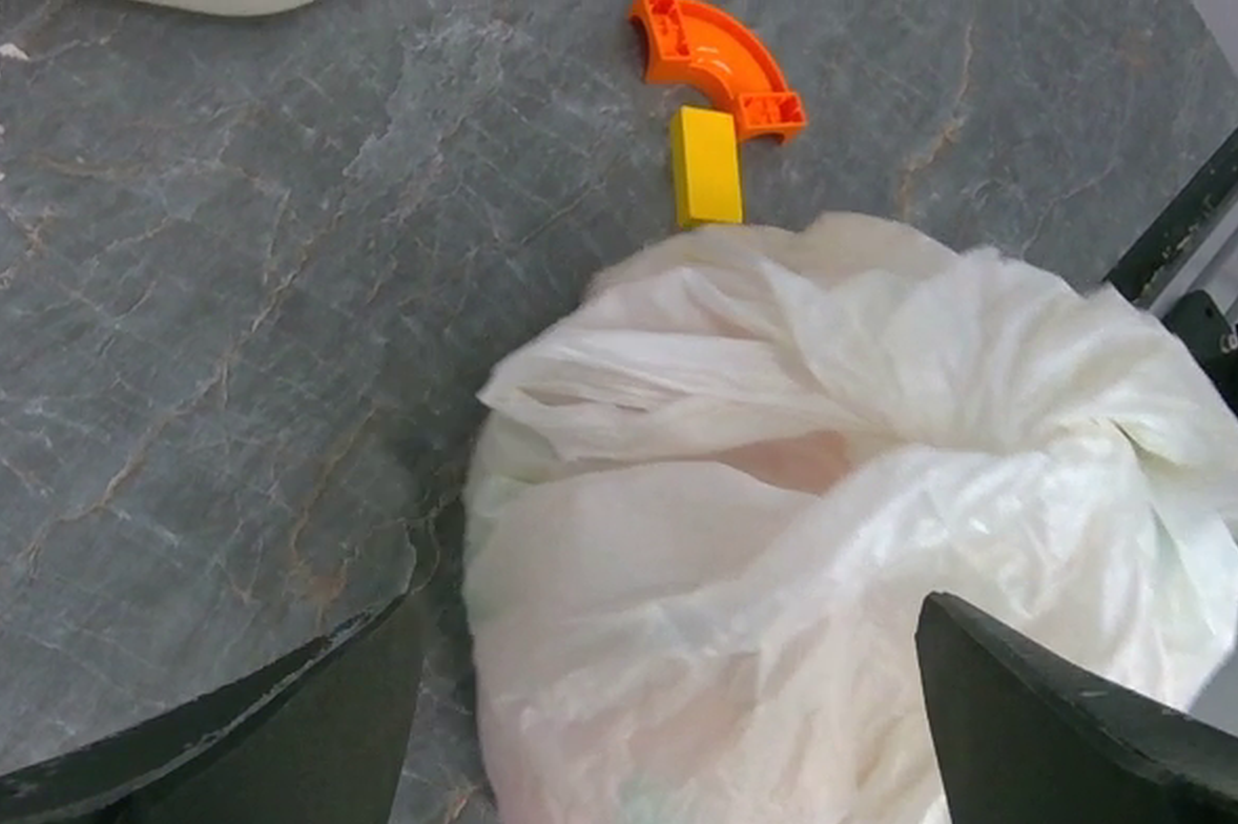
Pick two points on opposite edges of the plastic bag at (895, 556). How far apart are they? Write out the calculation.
True size ≈ 18.7 cm
Opposite edges: (475, 652), (1199, 487)
Size in pixels = √((1199 − 475)² + (652 − 487)²) = 743 px
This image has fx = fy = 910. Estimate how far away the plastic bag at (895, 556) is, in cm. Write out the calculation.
Depth = focal length × true size / size in pixels = 910 × 18.7 / 743 = 22.9 cm
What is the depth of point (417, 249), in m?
0.337
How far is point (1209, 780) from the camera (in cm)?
7.6
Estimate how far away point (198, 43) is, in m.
0.314
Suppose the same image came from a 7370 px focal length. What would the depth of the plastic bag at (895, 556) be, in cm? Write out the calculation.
Depth = focal length × true size / size in pixels = 7370 × 18.7 / 743 = 185.5 cm
